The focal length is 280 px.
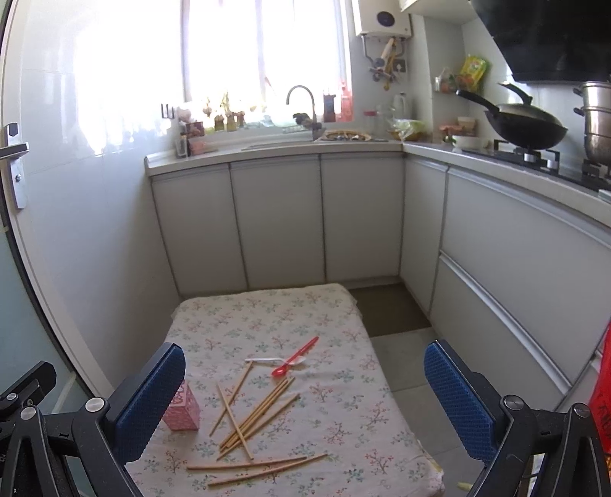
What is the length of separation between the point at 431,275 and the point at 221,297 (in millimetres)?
793

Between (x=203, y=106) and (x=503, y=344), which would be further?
(x=203, y=106)

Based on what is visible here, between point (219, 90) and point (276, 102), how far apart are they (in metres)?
0.37

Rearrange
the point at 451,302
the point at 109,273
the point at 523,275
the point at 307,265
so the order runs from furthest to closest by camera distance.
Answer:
the point at 307,265
the point at 451,302
the point at 109,273
the point at 523,275

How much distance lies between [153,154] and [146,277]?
1.869ft

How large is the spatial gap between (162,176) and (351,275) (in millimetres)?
1009

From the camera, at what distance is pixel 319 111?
152.8cm

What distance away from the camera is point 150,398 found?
64 mm

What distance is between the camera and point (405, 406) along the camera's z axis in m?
0.81

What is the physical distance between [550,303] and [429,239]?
62.8 centimetres

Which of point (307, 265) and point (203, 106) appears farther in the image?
point (203, 106)

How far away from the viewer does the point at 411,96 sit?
1445mm

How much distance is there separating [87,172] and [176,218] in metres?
0.55

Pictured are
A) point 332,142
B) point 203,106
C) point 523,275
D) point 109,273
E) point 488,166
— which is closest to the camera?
point 523,275

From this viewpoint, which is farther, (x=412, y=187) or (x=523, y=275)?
(x=412, y=187)

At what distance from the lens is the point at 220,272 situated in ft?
4.37

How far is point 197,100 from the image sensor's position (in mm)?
1490

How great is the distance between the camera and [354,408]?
0.52 meters

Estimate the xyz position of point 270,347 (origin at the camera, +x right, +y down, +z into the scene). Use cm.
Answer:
(-9.5, 23.2, 71.3)

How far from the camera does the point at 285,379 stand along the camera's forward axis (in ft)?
2.00

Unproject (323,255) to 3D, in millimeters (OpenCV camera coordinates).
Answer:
(78, -12, 1340)

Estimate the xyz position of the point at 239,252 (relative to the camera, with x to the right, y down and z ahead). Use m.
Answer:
(-0.312, -0.029, 1.296)

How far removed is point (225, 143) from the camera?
1.55 m
